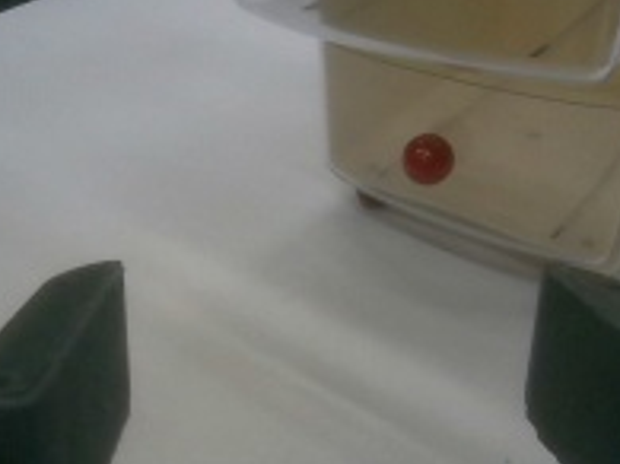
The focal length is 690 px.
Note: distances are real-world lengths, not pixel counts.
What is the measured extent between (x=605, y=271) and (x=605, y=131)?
0.06m

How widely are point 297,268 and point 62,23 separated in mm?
364

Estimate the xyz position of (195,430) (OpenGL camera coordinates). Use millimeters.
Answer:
(-38, -66, -226)

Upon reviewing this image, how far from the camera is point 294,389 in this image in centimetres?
23.8

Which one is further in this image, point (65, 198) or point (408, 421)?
point (65, 198)

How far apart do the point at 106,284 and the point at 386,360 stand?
169mm

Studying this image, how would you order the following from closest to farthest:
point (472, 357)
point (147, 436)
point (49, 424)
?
point (49, 424) → point (147, 436) → point (472, 357)

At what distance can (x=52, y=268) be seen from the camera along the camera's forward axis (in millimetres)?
300

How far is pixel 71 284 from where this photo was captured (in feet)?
0.30

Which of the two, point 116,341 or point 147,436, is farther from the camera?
point 147,436

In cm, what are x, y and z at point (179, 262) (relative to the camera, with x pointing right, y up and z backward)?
(-5.7, -1.3, -29.8)

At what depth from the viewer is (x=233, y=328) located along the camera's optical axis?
0.26m

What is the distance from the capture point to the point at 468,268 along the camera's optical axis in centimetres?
28.4

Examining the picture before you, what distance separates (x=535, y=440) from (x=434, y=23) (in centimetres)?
12.9

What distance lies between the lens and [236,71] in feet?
1.48

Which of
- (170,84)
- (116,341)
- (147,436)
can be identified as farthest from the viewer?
(170,84)

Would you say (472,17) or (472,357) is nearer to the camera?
(472,17)

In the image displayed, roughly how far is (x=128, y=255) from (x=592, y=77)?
0.20 metres

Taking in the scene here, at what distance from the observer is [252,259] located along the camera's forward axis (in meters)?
0.30

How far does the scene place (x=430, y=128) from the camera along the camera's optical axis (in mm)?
256

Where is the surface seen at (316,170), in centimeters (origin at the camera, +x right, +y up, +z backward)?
(0.3, 3.1, -35.1)

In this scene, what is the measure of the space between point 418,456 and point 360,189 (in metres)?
0.12

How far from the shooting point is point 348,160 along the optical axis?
0.30 meters
